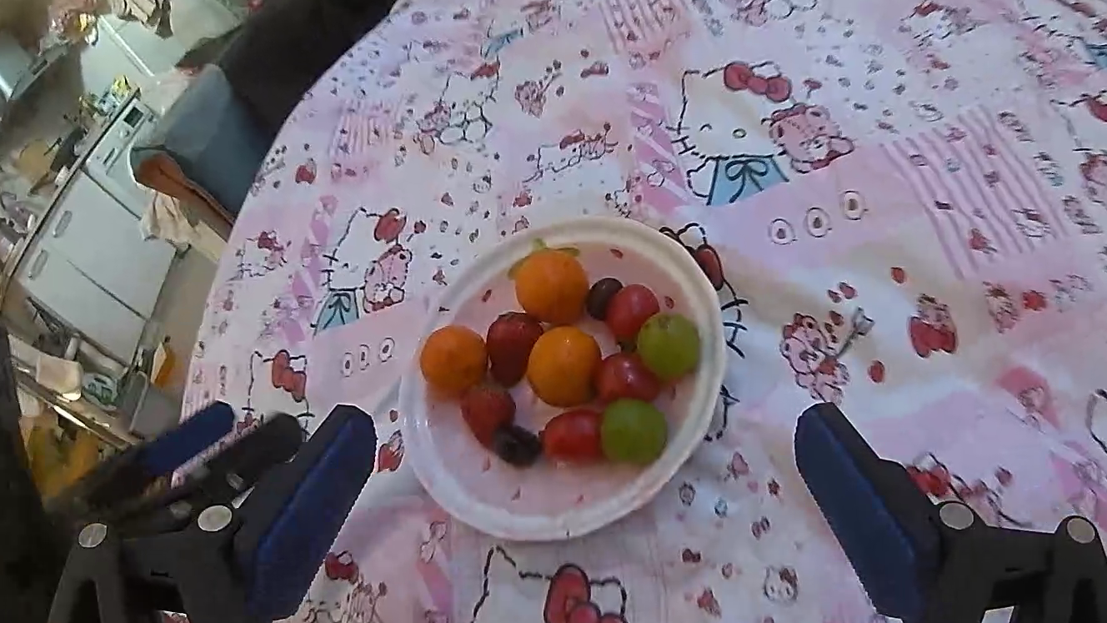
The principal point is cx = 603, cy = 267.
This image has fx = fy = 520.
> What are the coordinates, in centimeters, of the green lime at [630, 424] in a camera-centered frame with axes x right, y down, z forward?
(2.2, 7.7, 23.7)
